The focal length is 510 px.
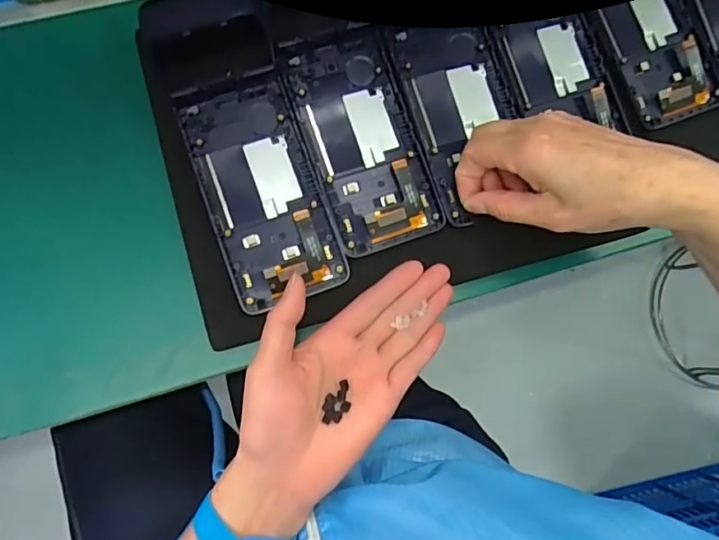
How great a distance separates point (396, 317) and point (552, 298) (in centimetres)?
79.1

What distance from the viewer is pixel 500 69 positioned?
39.0 centimetres

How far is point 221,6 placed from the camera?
0.333m

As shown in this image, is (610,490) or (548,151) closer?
(548,151)

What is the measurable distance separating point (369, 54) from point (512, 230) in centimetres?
16.9

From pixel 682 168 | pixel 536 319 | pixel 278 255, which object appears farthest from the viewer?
pixel 536 319

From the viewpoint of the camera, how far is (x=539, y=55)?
394 millimetres

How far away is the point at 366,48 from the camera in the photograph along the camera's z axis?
0.384 m

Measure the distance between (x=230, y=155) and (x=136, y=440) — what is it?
0.342 metres

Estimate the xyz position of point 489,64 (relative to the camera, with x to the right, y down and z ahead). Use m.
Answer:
(0.100, -0.157, 0.389)

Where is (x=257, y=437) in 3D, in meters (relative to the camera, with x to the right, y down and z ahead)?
(-0.062, 0.102, 0.309)

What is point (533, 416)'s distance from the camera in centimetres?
106.0

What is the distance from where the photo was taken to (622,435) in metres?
1.088

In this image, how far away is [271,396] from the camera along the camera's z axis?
12.22 inches

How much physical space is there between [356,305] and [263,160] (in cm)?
12.5

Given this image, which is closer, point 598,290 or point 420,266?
point 420,266

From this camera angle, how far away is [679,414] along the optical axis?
1.083 m

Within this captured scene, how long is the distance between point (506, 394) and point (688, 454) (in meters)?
0.418

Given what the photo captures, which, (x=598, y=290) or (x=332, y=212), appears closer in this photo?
(x=332, y=212)

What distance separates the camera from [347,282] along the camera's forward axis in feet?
1.193

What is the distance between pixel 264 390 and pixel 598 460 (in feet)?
3.335

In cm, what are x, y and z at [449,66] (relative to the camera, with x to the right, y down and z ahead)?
(6.9, -15.5, 38.6)

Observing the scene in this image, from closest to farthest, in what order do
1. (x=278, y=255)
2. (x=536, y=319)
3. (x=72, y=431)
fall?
(x=278, y=255), (x=72, y=431), (x=536, y=319)
